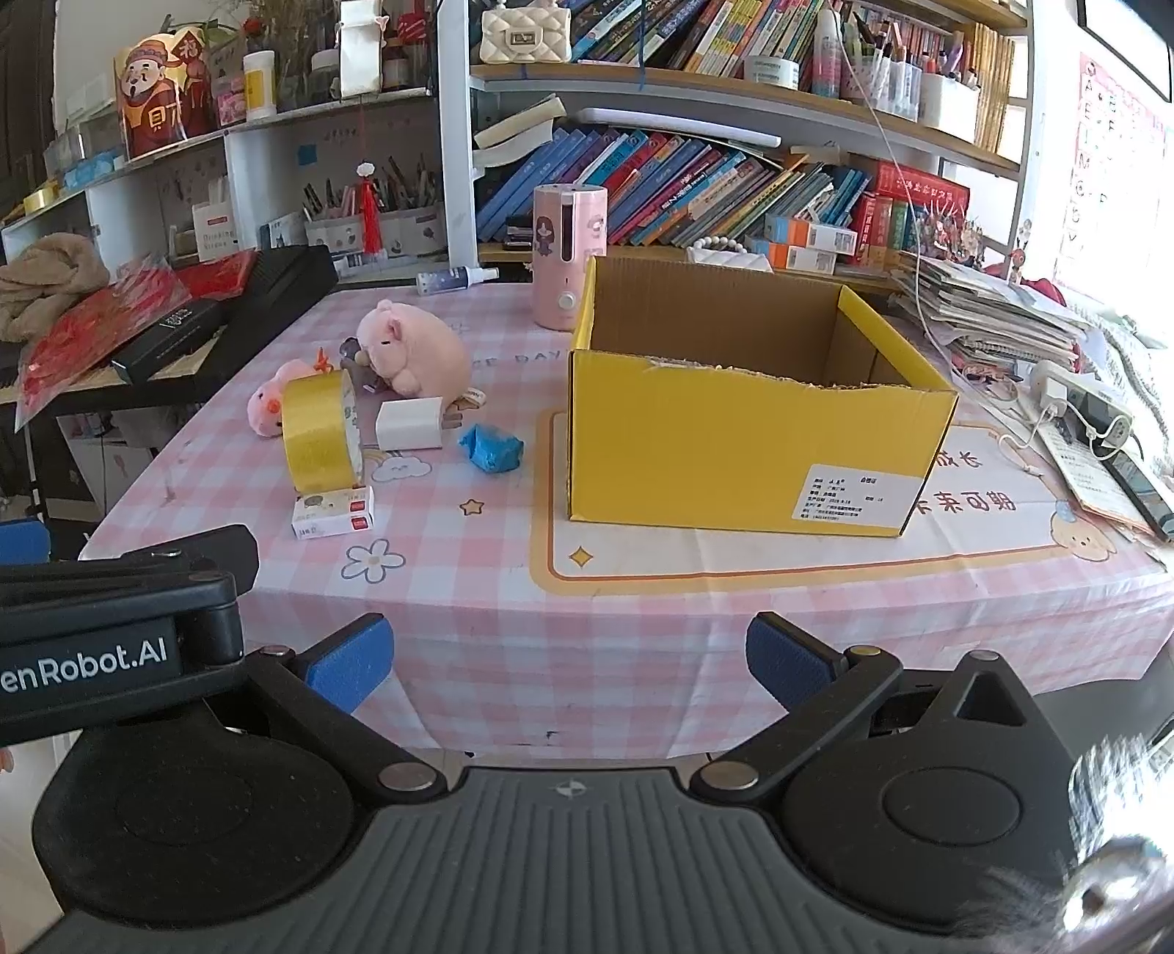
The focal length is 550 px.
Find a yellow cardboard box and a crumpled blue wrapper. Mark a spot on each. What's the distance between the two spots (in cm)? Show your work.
Yellow cardboard box: pixel (742, 448), depth ~ 31.0 cm
Crumpled blue wrapper: pixel (491, 448), depth ~ 38.6 cm
Offset in the image plane ~ 15.6 cm
Depth offset = 38.6 - 31.0 = 7.6 cm
Distance = sqrt(offset in the image plane**2 + depth offset**2) = sqrt(15.6**2 + 7.6**2) = 17.4 cm
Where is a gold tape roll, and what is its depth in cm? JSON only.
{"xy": [321, 430], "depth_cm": 32.5}
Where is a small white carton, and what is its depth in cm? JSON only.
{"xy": [334, 511], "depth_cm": 33.8}
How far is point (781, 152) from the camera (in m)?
0.730
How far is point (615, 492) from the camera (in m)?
0.339
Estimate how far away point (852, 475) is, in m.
0.317
